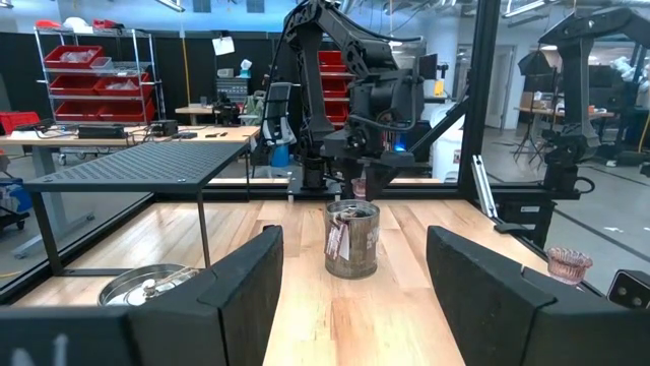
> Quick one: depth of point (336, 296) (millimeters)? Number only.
418
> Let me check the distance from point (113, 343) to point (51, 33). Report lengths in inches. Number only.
213.2
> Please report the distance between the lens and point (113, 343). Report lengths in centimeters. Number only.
3.6
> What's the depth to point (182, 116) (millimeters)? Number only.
4535
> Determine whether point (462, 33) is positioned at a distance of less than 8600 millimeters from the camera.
Yes
